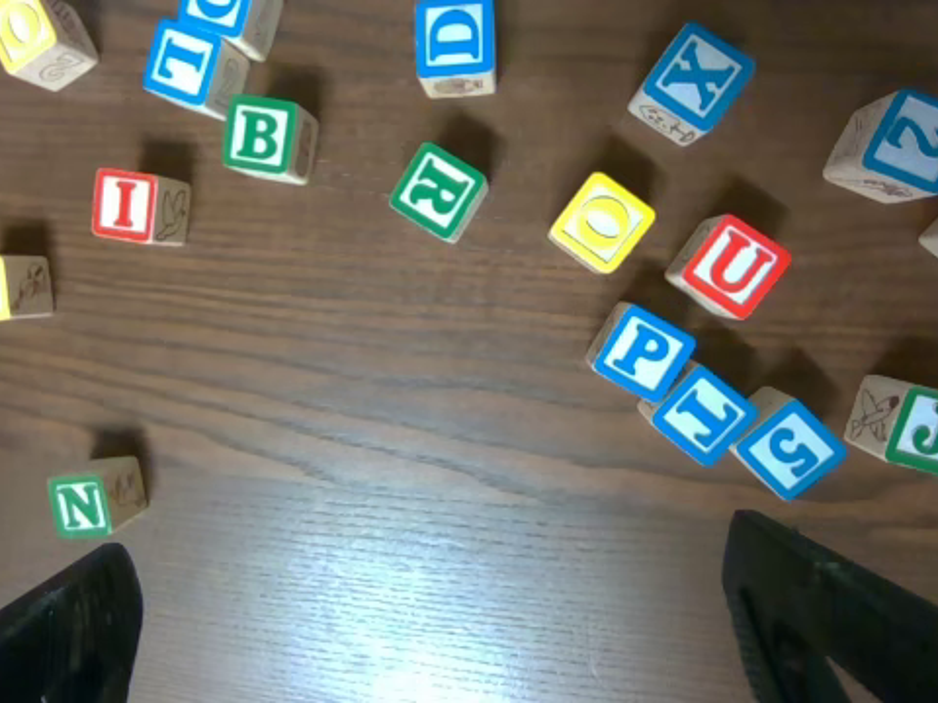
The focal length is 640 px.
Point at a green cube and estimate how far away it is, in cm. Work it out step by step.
Position in the image: (270, 125)
Opposite edges: (225, 131), (315, 146)
Apparent span = √((315 - 225)² + (146 - 131)²) = 91 px
Physical span ≈ 3.9 cm
Depth = focal length × physical span / apparent span = 640 × 3.9 / 91 = 27.4 cm
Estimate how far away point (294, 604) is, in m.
0.32
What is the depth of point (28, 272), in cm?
30.7
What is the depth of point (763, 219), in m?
0.26
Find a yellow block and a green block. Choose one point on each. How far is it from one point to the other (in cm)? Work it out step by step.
Yellow block: pixel (604, 221), depth ≈ 24.5 cm
Green block: pixel (440, 192), depth ≈ 25.5 cm
Gap across the image ≈ 6.5 cm
Depth gap = 25.5 - 24.5 = 1.0 cm
Straight-line distance = √(gap across the image² + depth gap²) = √(6.5² + 1.0²) = 6.6 cm
